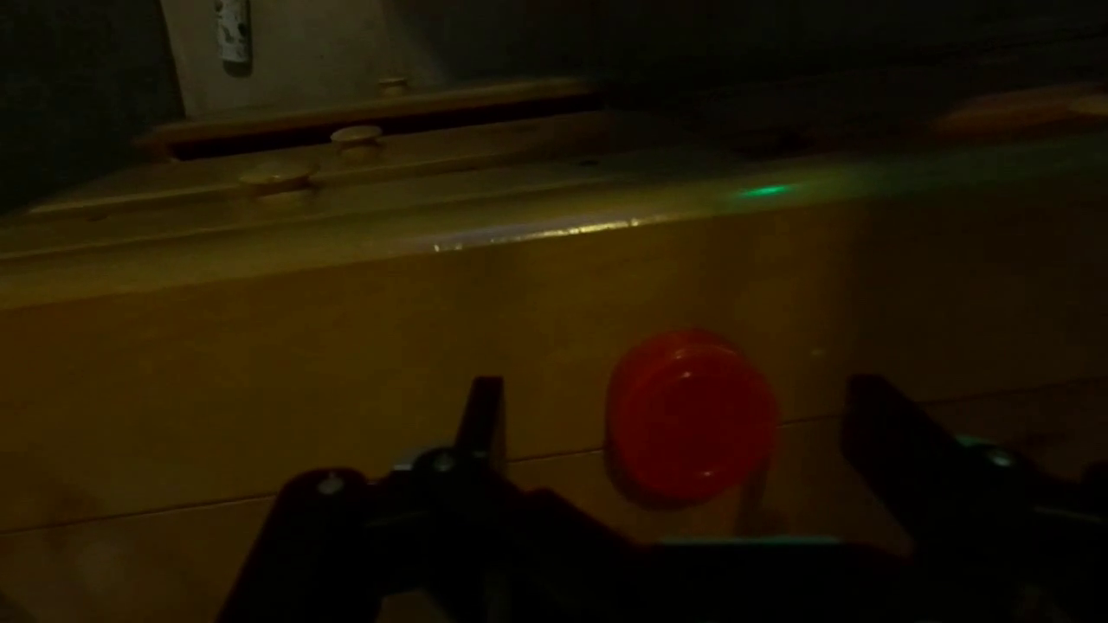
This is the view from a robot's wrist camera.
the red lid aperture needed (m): 0.053
